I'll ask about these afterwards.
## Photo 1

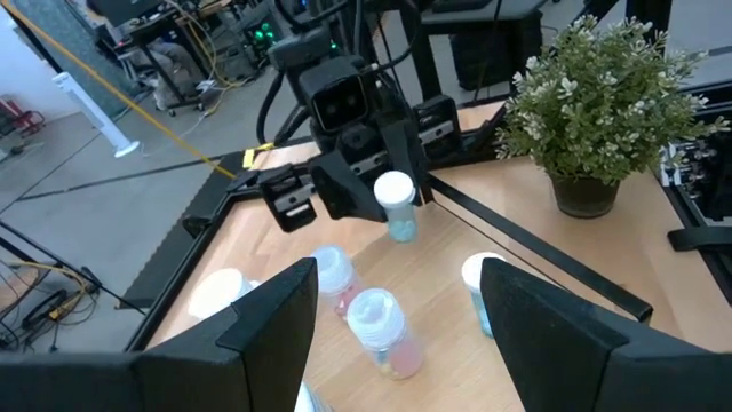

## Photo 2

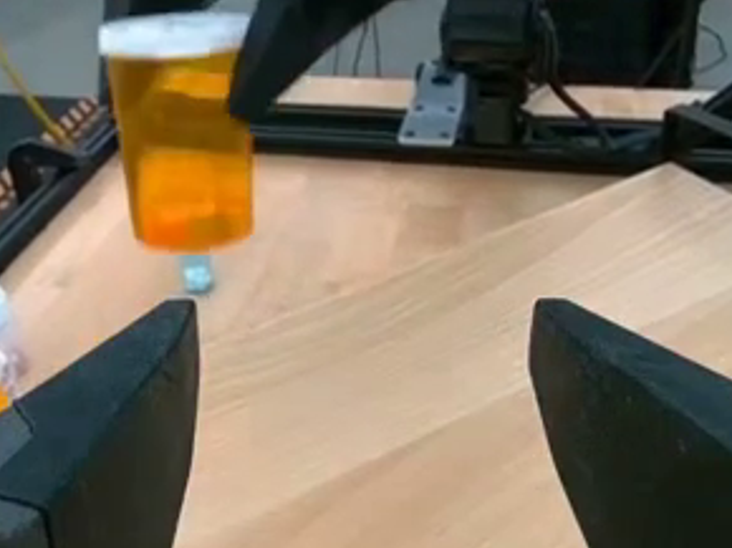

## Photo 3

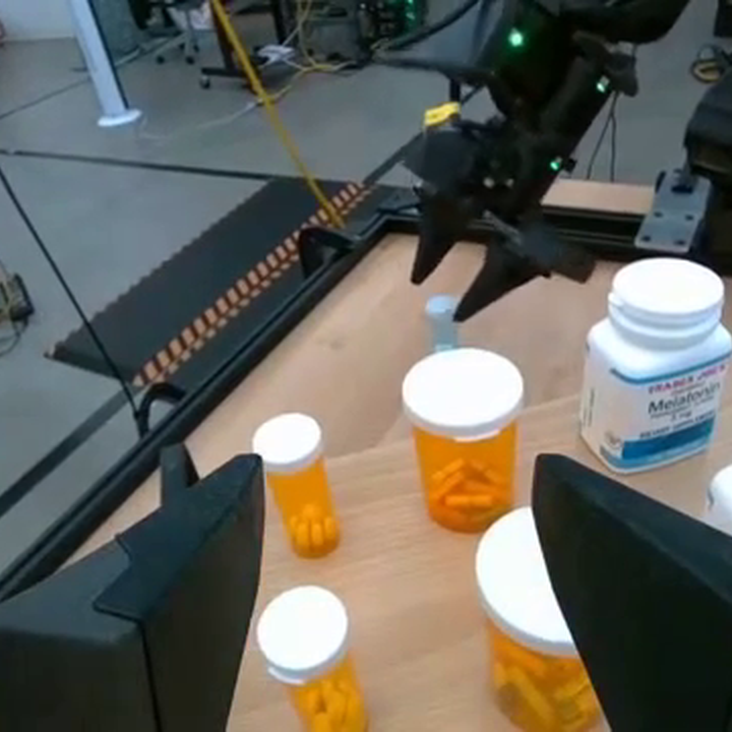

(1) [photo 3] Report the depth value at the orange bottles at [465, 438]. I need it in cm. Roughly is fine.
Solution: 24 cm
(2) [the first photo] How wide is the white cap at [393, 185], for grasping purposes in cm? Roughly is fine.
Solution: 3 cm
